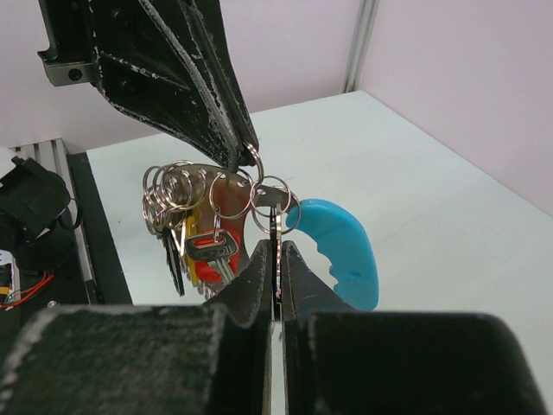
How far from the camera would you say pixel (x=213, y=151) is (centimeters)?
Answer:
15.1 cm
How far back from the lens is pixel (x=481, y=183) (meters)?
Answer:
0.664 m
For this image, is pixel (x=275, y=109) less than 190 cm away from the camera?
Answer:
yes
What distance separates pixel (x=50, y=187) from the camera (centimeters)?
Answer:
39.3 cm
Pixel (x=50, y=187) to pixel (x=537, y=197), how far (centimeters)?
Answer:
78.5 cm
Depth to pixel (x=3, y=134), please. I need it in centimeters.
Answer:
61.6 cm
